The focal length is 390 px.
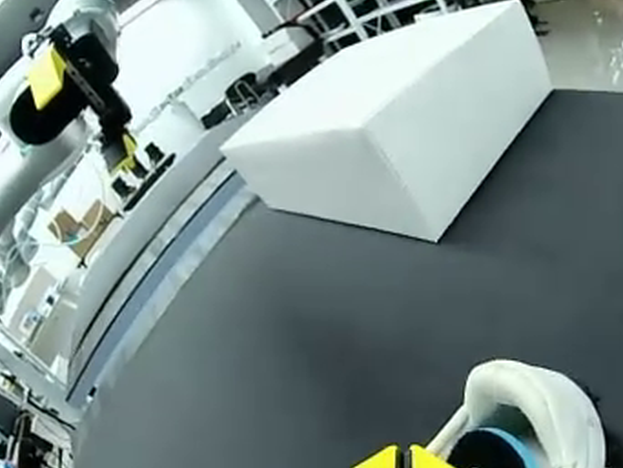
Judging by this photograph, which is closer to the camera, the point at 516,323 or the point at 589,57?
the point at 516,323

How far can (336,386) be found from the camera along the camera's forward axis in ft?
1.002

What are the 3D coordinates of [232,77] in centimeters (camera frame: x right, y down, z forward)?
(-100.8, -185.6, 422.6)

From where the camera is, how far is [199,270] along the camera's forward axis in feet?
2.300

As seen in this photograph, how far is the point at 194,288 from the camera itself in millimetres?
665

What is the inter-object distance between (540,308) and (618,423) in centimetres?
10.4

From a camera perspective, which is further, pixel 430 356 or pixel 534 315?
pixel 430 356

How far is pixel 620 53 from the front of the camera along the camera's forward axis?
69.50 inches

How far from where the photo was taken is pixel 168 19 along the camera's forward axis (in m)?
3.954

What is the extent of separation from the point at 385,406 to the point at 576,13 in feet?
13.757

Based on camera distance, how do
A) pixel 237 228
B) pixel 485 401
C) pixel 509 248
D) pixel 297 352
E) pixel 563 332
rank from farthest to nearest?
pixel 237 228
pixel 297 352
pixel 509 248
pixel 563 332
pixel 485 401

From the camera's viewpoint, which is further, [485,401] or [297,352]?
[297,352]

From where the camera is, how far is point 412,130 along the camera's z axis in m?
0.305

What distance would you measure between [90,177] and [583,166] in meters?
4.421

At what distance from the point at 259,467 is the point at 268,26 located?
199.03 inches

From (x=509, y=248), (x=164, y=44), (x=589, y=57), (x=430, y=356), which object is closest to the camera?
(x=430, y=356)

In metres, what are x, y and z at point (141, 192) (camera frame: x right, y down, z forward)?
(-1.640, -0.454, 3.409)

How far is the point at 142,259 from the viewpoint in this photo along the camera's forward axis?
1.158 m

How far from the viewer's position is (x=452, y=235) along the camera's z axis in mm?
344

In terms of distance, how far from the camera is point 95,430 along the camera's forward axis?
610 mm

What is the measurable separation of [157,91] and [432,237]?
454.8 centimetres

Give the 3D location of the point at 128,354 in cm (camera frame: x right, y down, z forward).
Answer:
(-39.4, 22.2, 70.9)

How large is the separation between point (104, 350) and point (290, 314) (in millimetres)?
807
